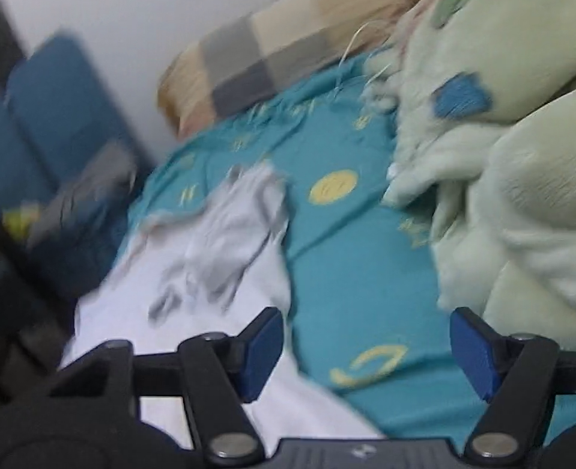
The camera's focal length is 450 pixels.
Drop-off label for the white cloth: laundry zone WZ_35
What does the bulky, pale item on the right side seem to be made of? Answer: Soft, plush fabric
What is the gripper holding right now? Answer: The gripper does not appear to be holding anything.
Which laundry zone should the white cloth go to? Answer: The white cloth should go to laundry zone WZ_35.
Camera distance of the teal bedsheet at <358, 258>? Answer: Estimated at 0.483 m.
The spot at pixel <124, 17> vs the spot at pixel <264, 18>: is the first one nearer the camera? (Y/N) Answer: N
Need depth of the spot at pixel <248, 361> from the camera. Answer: Around 0.102 m.
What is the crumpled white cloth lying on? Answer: The white cloth is lying on a teal sheet with yellow markings.
